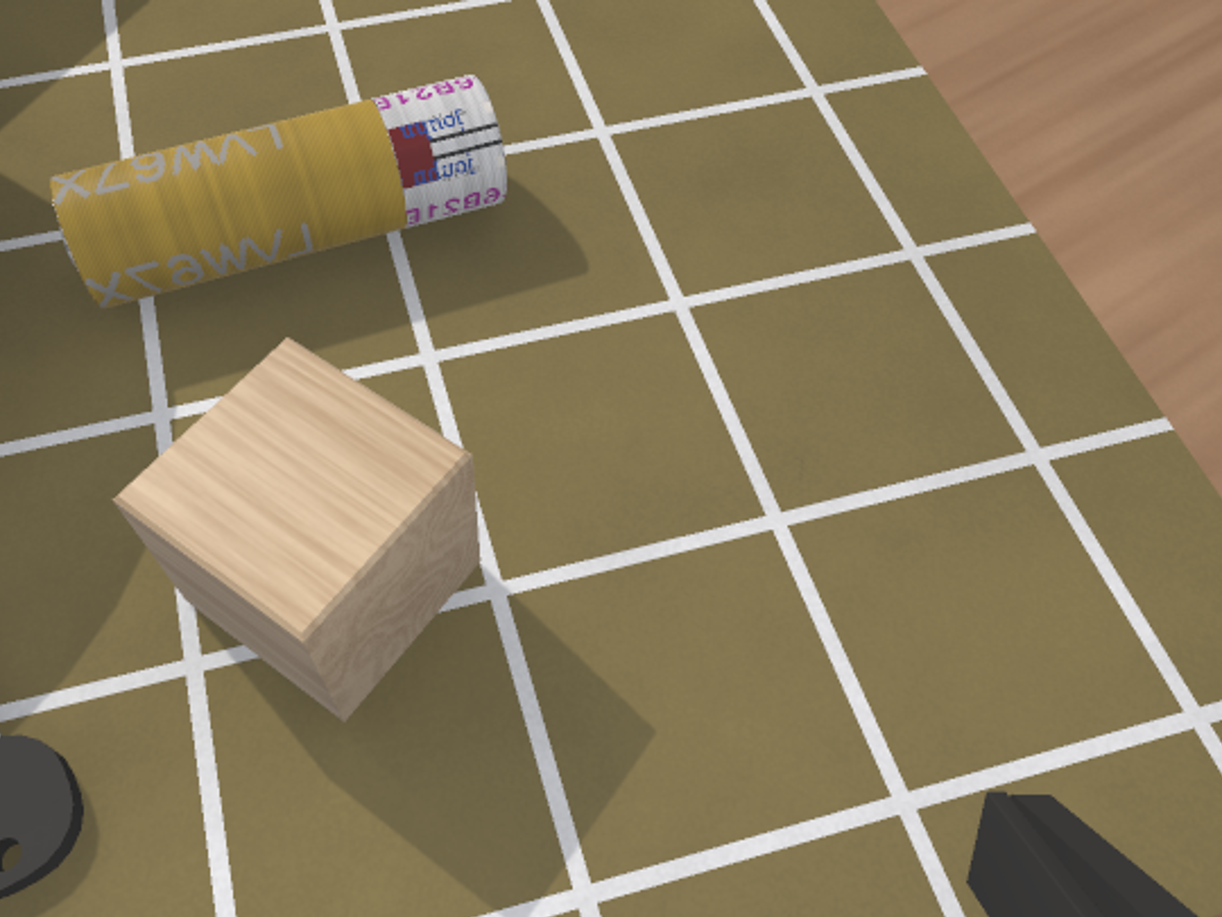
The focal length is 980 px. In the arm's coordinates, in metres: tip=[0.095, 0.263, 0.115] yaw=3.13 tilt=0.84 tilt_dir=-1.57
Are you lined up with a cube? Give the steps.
Cube: at (311, 524)
Going straight down, the gripper lands at: (427, 882)
Error right in the picture ≈ -0.012 m
Error up in the picture ≈ 0.035 m
Picture right, in the arm's axes = (cos(yaw), sin(yaw)) = (cos(3.13), sin(3.13)) = (-1.000, 0.012)
Picture up, in the arm's axes = (-sin(yaw), cos(yaw)) = (-0.012, -1.000)
Move = error right * picture right + error up * picture up = -0.012 * (-1.000, 0.012) + 0.035 * (-0.012, -1.000) = (0.012, -0.035) m
New position = tip + move = (0.095, 0.263) + (0.012, -0.035) = (0.107, 0.228) m
Distance to move = sqrt(0.012^2 + (-0.035)^2) = 0.037 m
Lined up (within 0.02 m)? 0.037 >= 0.02, so no
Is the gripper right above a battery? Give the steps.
Battery: at (279, 191)
Going straight down, the gripper lands at: (427, 882)
Error right in the picture ≈ -0.027 m
Error up in the picture ≈ 0.101 m
Picture right, in the arm's axes = (cos(yaw), sin(yaw)) = (cos(3.13), sin(3.13)) = (-1.000, 0.012)
Picture up, in the arm's axes = (-sin(yaw), cos(yaw)) = (-0.012, -1.000)
Move = error right * picture right + error up * picture up = -0.027 * (-1.000, 0.012) + 0.101 * (-0.012, -1.000) = (0.026, -0.101) m
New position = tip + move = (0.095, 0.263) + (0.026, -0.101) = (0.121, 0.162) m
Distance to move = sqrt(0.026^2 + (-0.101)^2) = 0.104 m
Lined up (within 0.02 m)? 0.104 >= 0.02, so no
